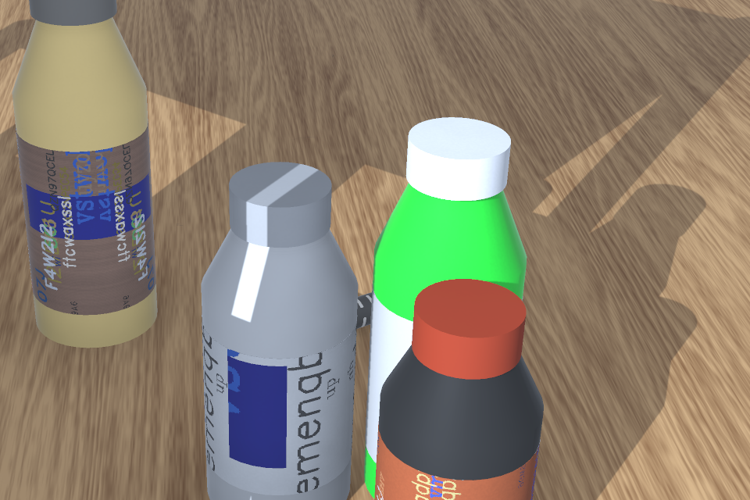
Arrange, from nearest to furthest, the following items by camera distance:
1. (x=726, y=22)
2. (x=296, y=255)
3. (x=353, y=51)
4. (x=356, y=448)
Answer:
(x=296, y=255)
(x=356, y=448)
(x=353, y=51)
(x=726, y=22)

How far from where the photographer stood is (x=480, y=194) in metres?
0.369

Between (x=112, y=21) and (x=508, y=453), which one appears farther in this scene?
(x=112, y=21)

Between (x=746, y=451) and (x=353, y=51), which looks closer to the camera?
(x=746, y=451)

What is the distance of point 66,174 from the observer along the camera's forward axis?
0.460m

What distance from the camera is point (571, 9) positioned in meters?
0.876

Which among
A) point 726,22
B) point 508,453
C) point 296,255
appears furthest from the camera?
point 726,22

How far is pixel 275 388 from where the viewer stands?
38.2cm

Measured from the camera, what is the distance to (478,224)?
1.222ft

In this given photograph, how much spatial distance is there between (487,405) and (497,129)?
0.288ft

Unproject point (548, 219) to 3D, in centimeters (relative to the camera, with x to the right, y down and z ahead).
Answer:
(8.2, -1.5, 60.5)

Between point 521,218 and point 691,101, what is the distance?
0.626ft

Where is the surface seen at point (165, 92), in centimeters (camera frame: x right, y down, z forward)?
(-11.8, -8.8, 72.0)

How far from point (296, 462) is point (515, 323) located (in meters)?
0.097

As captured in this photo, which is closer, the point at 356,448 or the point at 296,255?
the point at 296,255

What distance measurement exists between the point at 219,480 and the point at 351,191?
23.9 centimetres

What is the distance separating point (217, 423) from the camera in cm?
39.9

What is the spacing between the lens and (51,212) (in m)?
0.469

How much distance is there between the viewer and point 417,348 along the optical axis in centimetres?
34.3

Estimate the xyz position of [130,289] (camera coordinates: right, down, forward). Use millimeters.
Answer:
(-94, 15, 491)

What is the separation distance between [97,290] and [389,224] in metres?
0.147

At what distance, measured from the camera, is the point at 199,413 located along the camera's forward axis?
1.517ft
